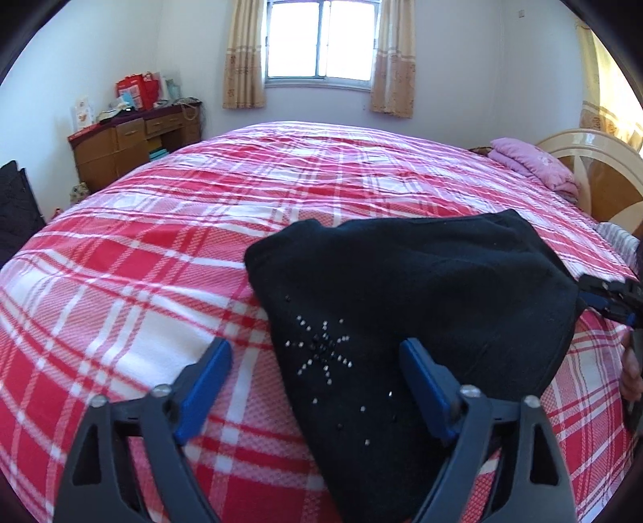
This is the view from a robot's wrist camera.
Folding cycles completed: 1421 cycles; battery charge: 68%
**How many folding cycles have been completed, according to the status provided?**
A total of 1421 folding cycles have been completed.

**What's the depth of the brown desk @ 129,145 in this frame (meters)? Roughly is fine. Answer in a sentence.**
The range from the camera to the brown desk @ 129,145 is 1.1 metres.

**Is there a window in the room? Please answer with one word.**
Yes

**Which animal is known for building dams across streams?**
The beaver

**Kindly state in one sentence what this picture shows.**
The picture shows a black piece of fabric with sparkling decorations lying on a plaid-covered bed, with gripper jaws positioned in front of it.

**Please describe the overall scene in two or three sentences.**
The scene is a bright bedroom in which a large bed with a red and white plaid cover fills most of the view. A folded black garment with shiny decorations lies on the bed, and dark gripper jaws with blue pads reach in from the bottom and right edges. In the background, a wooden desk holding various items stands near a window with patterned curtains.

